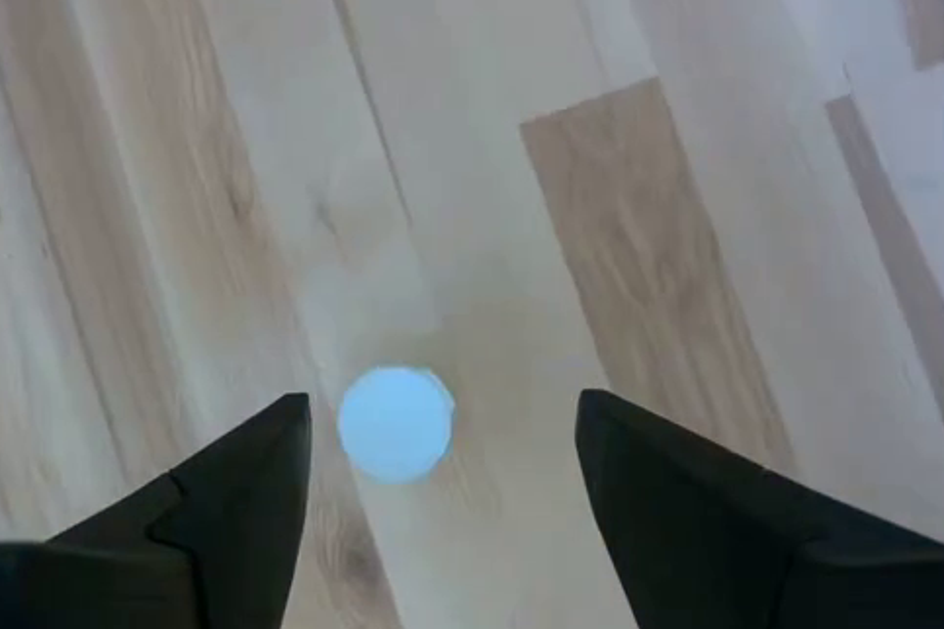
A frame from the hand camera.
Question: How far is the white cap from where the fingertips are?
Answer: 0.038 metres.

